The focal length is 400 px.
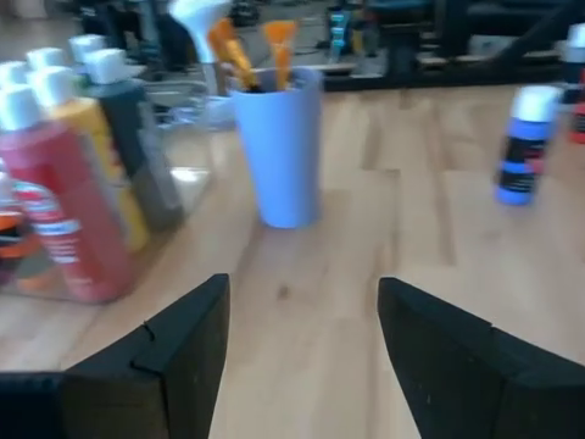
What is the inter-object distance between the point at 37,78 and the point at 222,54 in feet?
0.46

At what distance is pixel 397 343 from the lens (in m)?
0.09

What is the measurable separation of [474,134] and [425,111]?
0.10 metres

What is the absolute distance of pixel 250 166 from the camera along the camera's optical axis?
346 millimetres

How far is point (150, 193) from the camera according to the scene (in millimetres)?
351

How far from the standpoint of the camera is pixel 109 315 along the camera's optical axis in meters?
0.30

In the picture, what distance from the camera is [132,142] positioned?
329mm

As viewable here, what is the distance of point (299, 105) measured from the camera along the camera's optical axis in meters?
0.30

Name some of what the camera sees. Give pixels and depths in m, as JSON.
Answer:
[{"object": "cup", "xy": [282, 145], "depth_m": 0.320}]

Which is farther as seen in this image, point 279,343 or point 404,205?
point 404,205

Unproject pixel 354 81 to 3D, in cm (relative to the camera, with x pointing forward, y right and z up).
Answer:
(67.9, 10.3, 23.5)

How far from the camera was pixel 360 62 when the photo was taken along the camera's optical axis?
737 mm

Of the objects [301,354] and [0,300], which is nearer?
[301,354]

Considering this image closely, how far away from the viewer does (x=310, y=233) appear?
0.36 m

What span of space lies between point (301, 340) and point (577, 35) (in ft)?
1.63

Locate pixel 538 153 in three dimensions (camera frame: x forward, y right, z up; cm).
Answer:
(34.0, 20.4, 5.5)

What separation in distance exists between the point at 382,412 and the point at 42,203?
0.814ft

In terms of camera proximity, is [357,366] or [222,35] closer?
[357,366]
